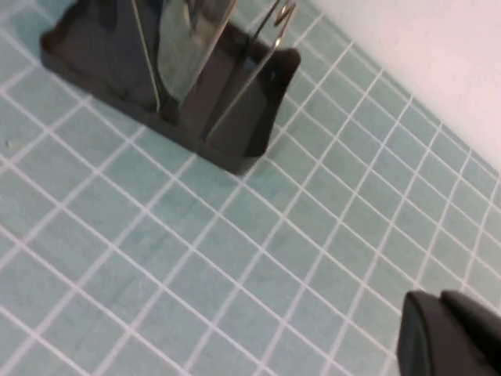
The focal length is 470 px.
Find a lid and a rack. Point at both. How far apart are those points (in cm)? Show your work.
Lid: pixel (184, 38), depth ~ 29.6 cm
Rack: pixel (235, 117), depth ~ 45.0 cm
Difference in the image plane ~ 3.5 cm
Depth difference = 45.0 - 29.6 = 15.4 cm
Distance = sqrt(difference in the image plane**2 + depth difference**2) = sqrt(3.5**2 + 15.4**2) = 15.8 cm
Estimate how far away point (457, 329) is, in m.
0.095
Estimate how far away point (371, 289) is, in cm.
44.1
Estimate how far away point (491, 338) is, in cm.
9.3
